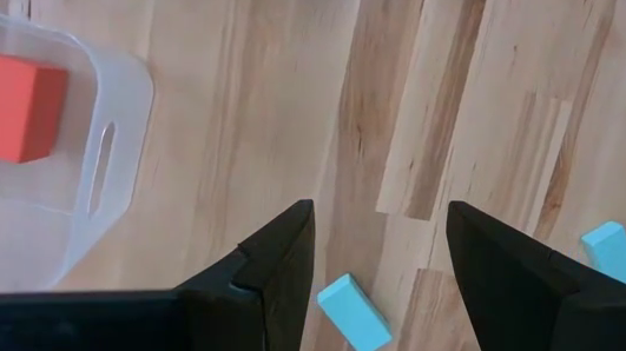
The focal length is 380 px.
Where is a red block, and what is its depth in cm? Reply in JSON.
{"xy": [18, 106], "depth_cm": 22.5}
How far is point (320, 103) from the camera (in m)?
0.275
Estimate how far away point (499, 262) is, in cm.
7.5
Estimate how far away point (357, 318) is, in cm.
29.3
